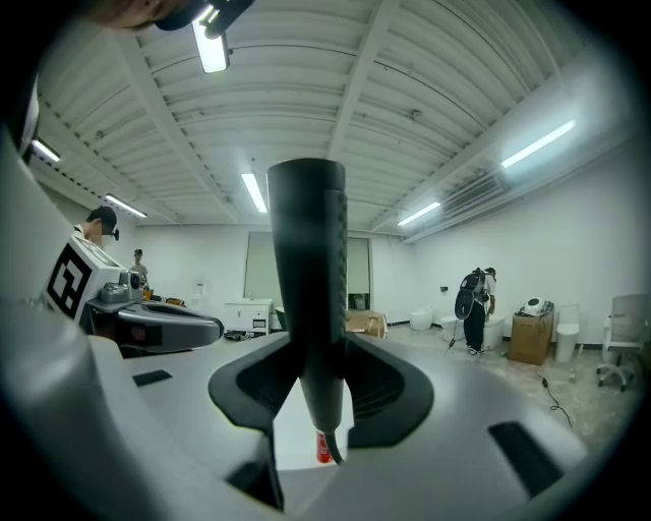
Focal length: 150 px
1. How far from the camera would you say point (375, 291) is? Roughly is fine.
From the viewpoint of this photo, point (375, 291) is 4.2 metres away.
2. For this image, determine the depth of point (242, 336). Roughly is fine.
The range from the camera to point (242, 336) is 2.9 metres.
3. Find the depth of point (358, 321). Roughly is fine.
The range from the camera to point (358, 321) is 2.7 metres.
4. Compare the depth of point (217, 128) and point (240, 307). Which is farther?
Of the two, point (217, 128) and point (240, 307), the farther is point (240, 307).
